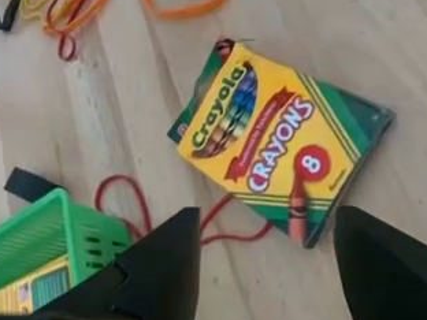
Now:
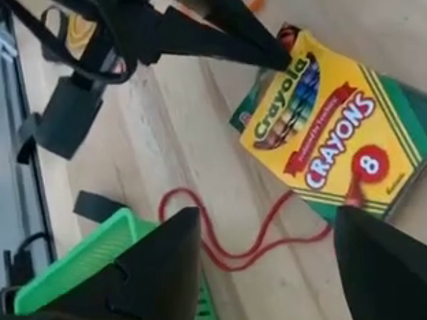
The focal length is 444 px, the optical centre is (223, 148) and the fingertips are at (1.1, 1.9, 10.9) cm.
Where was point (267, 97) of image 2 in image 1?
[204, 106]
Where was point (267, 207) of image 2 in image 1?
[208, 207]
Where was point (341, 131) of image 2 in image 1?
[281, 134]
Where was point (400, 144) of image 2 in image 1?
[339, 142]
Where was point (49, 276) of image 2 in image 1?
out of view
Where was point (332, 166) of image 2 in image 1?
[274, 168]
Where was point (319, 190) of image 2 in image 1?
[262, 193]
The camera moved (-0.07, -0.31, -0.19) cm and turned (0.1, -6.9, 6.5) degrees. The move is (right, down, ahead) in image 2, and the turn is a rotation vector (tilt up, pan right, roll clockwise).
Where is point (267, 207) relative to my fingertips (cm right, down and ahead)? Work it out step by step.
Match in image 1: (208, 207)
Lens distortion: small
Without the rotation = (208, 207) rotated by (-0.1, 6.9, -6.5) degrees = (268, 206)
Disparity in x = 268 − 267 = 1 px, too small to triangulate
Depth ≈ 24.9 cm
Right of the camera = (x − centre x) × depth ÷ focal length = (267 − 223) × 24.9 ÷ 444 = 2.5 cm
Down from the camera = (y − centre y) × depth ÷ focal length = (207 − 148) × 24.9 ÷ 444 = 3.3 cm
Offset = (right, down, depth) − fingertips = (2.5, 3.3, 24.9) − (1.1, 1.9, 10.9) = (1.4, 1.4, 14.0) cm
If I closed now, would that point be between the fingertips? no
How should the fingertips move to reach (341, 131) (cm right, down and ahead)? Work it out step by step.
Match in image 1: (281, 134)
Lens distortion: small
Without the rotation = (281, 134) rotated by (-0.1, 6.9, -6.5) degrees = (334, 125)
Disparity in x = 334 − 341 = -7 px, too small to triangulate
Depth ≈ 21.1 cm
Right of the camera = (x − centre x) × depth ÷ focal length = (341 − 223) × 21.1 ÷ 444 = 5.6 cm
Down from the camera = (y − centre y) × depth ÷ focal length = (131 − 148) × 21.1 ÷ 444 = -0.8 cm
Offset = (right, down, depth) − fingertips = (5.6, -0.8, 21.1) − (1.1, 1.9, 10.9) = (4.5, -2.7, 10.2) cm
If I closed now, would that point be between the fingertips? no
